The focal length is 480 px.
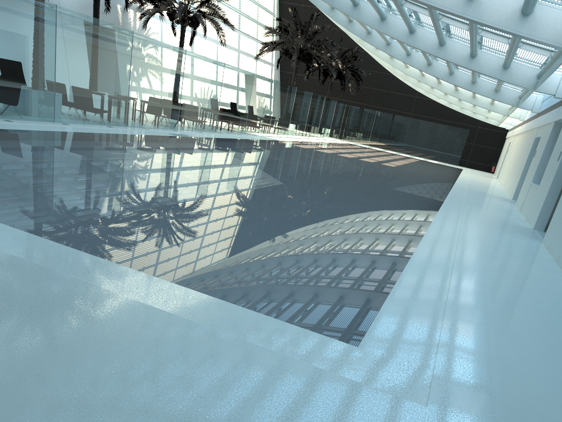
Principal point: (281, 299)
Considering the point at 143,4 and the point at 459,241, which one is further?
the point at 143,4

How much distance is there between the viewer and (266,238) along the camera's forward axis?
598cm

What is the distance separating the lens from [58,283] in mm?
3473

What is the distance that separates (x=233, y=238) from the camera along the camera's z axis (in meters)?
5.66

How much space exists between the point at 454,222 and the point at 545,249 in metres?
1.82

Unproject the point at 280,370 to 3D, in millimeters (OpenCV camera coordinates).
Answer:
(-5, 432, 2959)

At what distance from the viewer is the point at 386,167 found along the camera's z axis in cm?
2123

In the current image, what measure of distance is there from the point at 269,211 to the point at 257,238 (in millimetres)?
1783

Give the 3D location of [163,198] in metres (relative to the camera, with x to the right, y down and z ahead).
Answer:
(-1.69, -1.46, 6.88)

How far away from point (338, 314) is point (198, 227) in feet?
8.11

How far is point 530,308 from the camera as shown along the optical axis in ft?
17.2

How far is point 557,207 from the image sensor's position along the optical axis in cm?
946

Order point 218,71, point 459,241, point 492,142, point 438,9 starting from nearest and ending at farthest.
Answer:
point 459,241 < point 438,9 < point 218,71 < point 492,142

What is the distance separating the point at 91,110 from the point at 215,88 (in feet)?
22.5

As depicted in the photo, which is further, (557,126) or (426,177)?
(426,177)

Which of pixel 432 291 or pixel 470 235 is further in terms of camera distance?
pixel 470 235

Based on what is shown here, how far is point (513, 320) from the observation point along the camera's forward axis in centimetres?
477

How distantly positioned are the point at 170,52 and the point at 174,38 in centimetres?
1240

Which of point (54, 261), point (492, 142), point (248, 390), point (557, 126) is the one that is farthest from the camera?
point (492, 142)

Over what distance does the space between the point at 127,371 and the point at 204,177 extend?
23.5ft

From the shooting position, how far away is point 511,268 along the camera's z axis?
6.91 meters

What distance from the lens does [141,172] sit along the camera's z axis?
333 inches

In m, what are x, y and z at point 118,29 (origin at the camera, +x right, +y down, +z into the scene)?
(-4.49, -7.48, 13.26)
